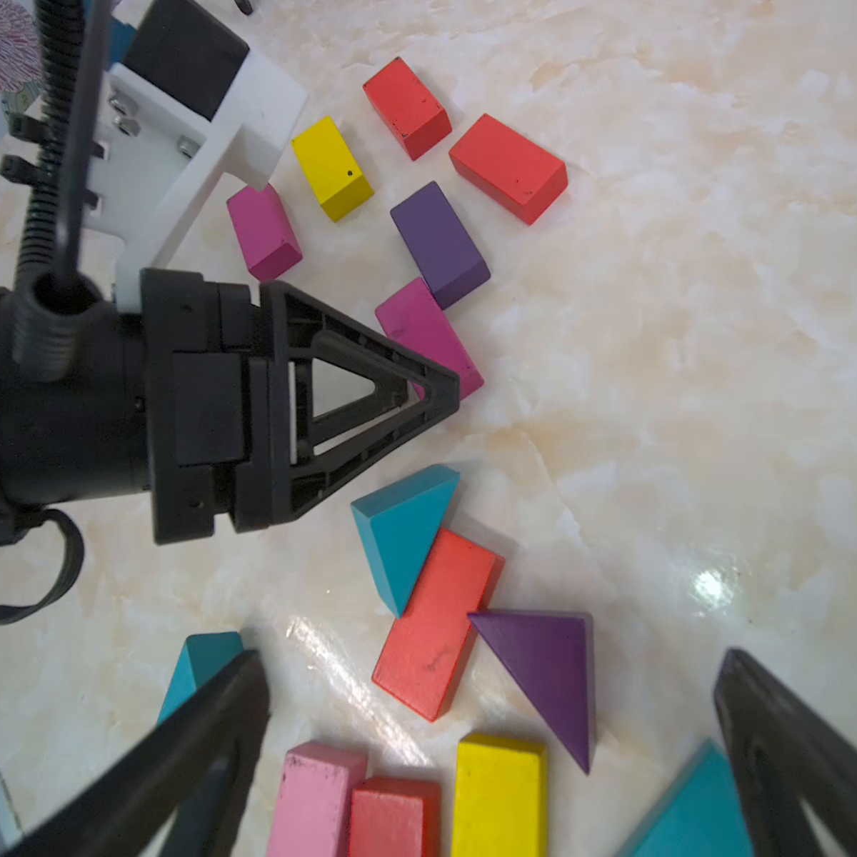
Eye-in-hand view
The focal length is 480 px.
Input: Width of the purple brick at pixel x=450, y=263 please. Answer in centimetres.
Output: 2.9
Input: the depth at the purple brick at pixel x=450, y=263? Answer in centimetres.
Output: 23.4
